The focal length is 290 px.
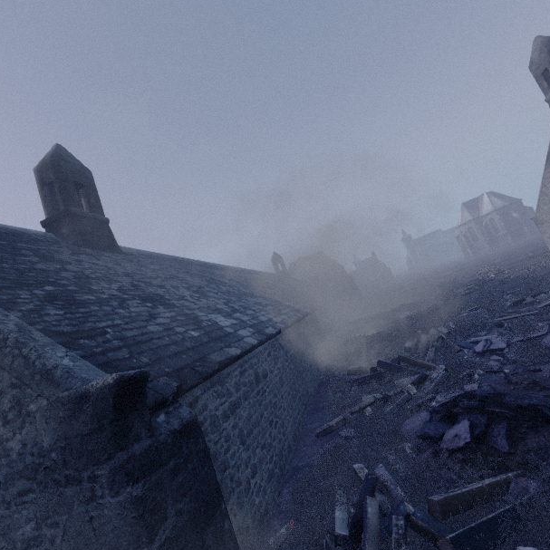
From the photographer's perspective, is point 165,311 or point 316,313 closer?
point 165,311

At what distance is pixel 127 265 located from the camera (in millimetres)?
10223

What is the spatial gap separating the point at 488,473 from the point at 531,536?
1.08 meters

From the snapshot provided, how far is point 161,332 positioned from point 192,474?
2.89 metres

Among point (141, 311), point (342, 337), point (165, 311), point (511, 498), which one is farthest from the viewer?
point (342, 337)

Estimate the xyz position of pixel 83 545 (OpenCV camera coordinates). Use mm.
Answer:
(-1816, 2568, 2843)

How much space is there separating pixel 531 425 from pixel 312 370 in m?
8.70

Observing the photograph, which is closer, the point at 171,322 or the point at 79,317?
the point at 79,317

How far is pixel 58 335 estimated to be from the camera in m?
4.22

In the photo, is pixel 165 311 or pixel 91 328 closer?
pixel 91 328

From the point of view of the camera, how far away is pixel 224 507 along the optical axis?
3.76 m

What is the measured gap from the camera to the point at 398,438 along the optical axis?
208 inches

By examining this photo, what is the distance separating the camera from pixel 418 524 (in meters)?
3.27

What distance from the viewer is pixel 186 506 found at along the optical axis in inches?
124

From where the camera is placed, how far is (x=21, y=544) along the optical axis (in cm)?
311

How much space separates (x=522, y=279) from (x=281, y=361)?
52.4 feet

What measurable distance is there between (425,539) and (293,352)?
7.46 m

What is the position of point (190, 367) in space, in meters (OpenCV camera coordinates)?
(-1.36, 1.49, 4.74)

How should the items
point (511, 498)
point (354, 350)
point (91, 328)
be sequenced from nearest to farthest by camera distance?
point (511, 498) < point (91, 328) < point (354, 350)

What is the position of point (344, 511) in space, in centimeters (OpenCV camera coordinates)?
(100, 338, 420)

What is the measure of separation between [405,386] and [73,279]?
8477 millimetres

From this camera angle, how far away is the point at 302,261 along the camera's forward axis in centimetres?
5400

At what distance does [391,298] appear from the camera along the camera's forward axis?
39075 millimetres
